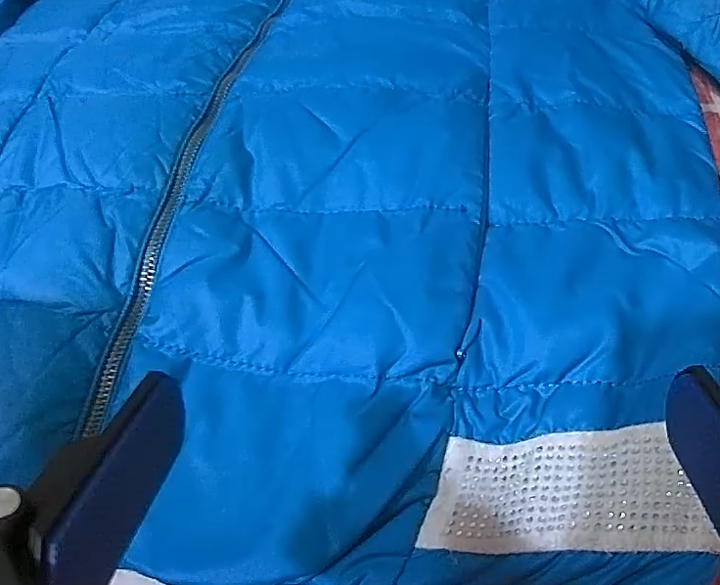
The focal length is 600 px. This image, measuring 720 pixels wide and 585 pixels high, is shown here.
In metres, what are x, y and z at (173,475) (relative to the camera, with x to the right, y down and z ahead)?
(-0.067, 0.066, 0.202)

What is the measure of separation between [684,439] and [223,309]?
174mm

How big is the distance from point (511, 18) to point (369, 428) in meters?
0.239

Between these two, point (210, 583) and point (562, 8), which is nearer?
point (210, 583)

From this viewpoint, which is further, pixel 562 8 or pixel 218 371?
pixel 562 8

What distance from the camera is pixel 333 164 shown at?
0.258m

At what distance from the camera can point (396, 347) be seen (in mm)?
215

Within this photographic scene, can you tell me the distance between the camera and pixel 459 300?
0.725 ft

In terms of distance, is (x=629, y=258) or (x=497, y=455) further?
(x=629, y=258)

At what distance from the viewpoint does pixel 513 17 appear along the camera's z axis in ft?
1.005

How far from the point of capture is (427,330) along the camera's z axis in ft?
0.714

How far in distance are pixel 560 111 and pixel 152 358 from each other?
0.209 m

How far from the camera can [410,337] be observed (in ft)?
0.712

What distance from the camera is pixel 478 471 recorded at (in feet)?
0.625

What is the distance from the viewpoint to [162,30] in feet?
1.113

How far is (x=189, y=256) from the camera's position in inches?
9.57

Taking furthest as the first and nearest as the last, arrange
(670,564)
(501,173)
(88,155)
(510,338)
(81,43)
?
(81,43), (88,155), (501,173), (510,338), (670,564)

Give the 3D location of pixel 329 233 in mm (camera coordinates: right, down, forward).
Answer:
(-12, -24, 242)

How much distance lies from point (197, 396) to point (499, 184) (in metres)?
0.147

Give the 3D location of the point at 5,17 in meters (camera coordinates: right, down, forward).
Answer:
(-0.284, -0.199, 0.375)

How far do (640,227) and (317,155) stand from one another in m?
0.141

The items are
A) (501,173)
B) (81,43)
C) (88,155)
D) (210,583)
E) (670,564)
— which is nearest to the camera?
(670,564)

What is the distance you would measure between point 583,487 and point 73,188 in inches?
9.99
